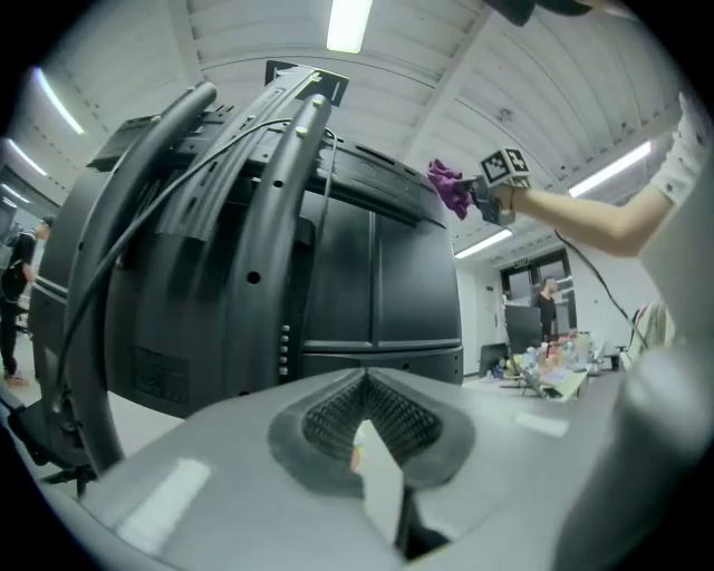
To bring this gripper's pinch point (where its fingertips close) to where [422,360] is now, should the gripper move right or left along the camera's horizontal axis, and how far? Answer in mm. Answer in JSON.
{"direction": "right", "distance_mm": 108}

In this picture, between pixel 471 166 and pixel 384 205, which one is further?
pixel 471 166

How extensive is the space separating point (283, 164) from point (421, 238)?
0.335 m

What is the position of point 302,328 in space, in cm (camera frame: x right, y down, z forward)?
(-8.1, 6.0, 22.7)

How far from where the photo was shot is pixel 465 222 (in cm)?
242.7

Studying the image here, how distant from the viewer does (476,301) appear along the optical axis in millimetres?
2879

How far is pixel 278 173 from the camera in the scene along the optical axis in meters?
0.158

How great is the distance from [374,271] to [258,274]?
0.682ft

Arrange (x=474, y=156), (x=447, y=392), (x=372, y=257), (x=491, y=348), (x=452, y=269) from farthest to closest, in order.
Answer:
(x=474, y=156) > (x=491, y=348) > (x=452, y=269) > (x=372, y=257) > (x=447, y=392)

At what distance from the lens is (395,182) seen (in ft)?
0.915

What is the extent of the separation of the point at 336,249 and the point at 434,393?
0.258 meters

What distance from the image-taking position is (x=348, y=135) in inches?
53.28

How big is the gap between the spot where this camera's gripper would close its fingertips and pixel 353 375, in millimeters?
17

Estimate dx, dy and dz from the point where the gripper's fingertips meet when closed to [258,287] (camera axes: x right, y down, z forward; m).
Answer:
(-0.101, -0.052, 0.031)

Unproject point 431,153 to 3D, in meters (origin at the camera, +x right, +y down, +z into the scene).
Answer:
(0.749, -1.410, 1.439)

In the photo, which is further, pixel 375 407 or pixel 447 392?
pixel 375 407

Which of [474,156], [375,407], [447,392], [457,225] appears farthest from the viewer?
[457,225]

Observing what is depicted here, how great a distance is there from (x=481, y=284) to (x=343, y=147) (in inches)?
145.52

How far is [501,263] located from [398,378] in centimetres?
410.2

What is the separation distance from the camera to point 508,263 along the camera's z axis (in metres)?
2.806

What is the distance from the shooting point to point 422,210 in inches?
11.38

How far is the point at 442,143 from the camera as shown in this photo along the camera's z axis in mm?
1302

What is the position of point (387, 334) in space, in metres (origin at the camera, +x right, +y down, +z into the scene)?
(0.048, 0.085, 0.291)

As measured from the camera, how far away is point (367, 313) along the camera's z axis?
284 mm

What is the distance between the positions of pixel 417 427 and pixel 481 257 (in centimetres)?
399.6

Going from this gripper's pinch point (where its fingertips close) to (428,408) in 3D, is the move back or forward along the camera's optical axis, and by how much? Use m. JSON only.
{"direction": "back", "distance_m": 0.052}

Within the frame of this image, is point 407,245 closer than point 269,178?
No
